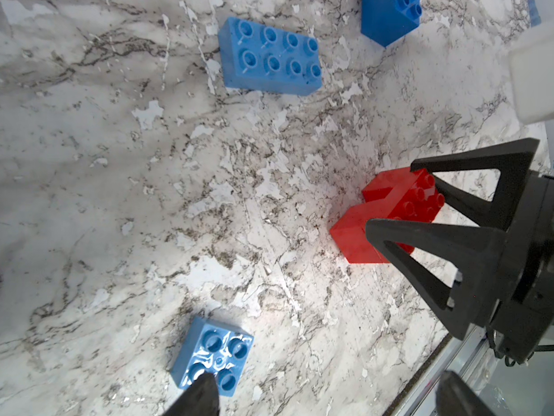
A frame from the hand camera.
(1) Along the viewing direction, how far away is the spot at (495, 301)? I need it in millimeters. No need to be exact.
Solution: roughly 128 millimetres
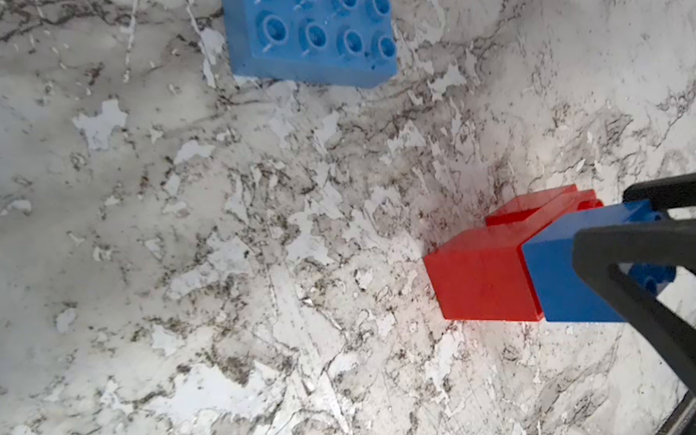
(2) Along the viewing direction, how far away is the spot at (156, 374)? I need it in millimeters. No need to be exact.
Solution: roughly 182 millimetres
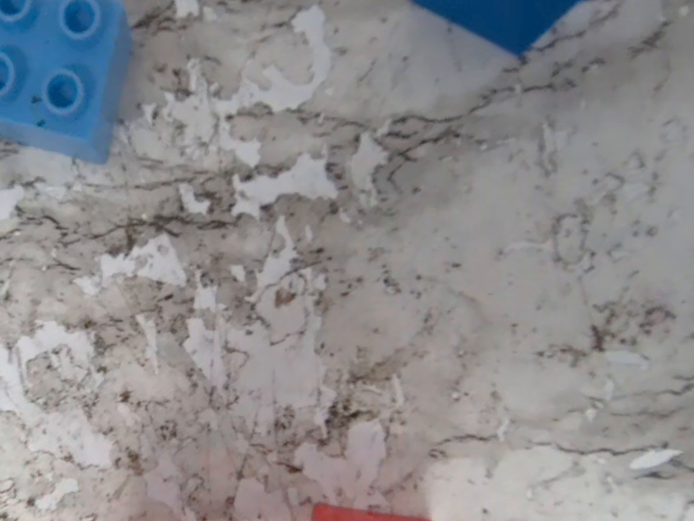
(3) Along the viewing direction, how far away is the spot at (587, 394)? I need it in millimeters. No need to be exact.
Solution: roughly 183 millimetres
